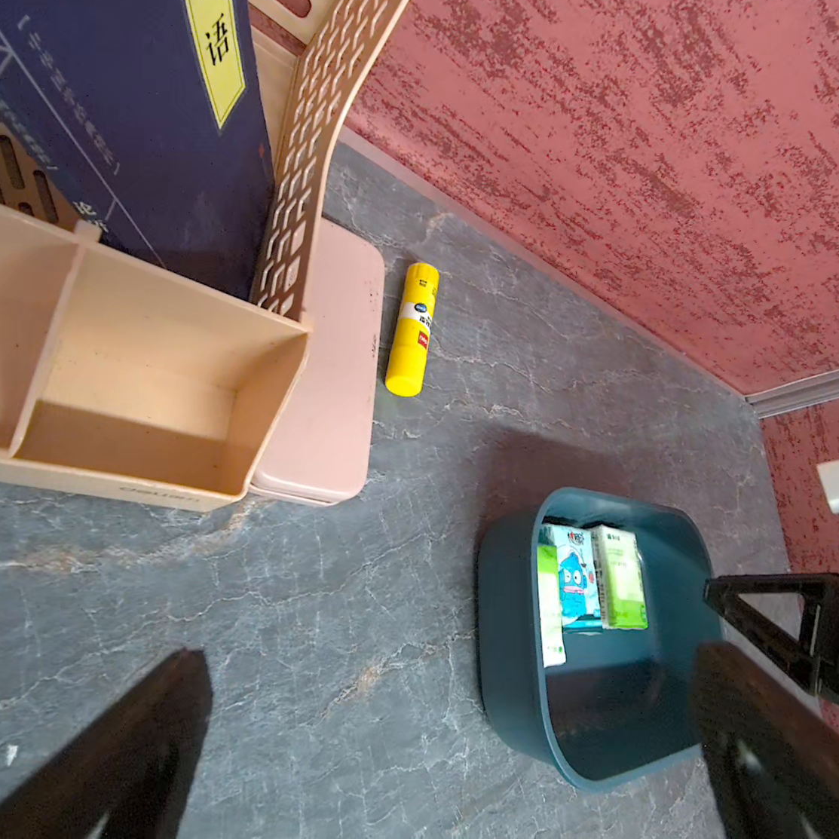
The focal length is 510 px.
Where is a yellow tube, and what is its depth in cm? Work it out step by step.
Location: (420, 294)
Endpoints: (401, 396), (426, 264)
Apparent span = √((426 − 401)² + (396 − 264)²) = 134 px
True span ≈ 9.8 cm
Distance = focal length × true span / apparent span = 510 × 9.8 / 134 = 37.3 cm
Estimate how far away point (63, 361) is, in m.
0.225
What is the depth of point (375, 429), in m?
0.339
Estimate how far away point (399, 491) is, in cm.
33.8
